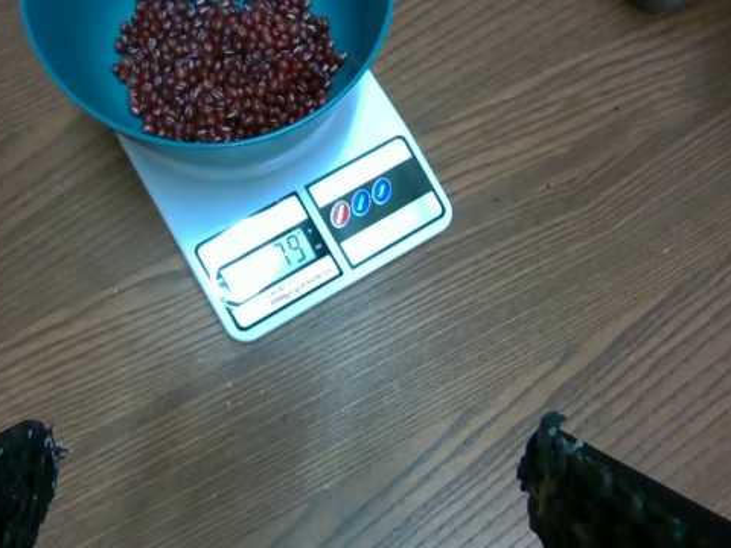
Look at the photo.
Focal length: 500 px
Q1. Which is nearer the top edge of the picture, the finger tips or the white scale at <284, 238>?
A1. The white scale at <284, 238> is nearer the top of the picture than the finger tips.

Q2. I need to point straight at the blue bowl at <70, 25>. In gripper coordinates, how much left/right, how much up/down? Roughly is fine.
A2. Go 11 centimetres left and 8 centimetres up.

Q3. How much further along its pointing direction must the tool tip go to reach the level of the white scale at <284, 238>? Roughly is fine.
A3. Approx. 20 centimetres.

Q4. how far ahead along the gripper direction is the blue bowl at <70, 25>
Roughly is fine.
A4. 20 centimetres in the pointing direction.

